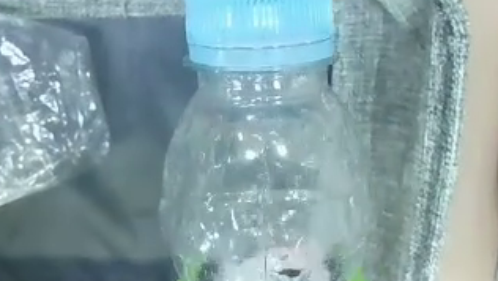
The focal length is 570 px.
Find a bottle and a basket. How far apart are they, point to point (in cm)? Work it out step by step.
Bottle: pixel (263, 224), depth ≈ 10.5 cm
Basket: pixel (405, 65), depth ≈ 24.8 cm
Difference across the image ≈ 8.5 cm
Depth difference = 24.8 - 10.5 = 14.3 cm
Distance = √(difference across the image² + depth difference²) = √(8.5² + 14.3²) = 16.6 cm
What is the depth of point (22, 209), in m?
0.30
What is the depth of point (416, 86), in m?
0.24
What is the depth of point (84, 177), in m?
0.29
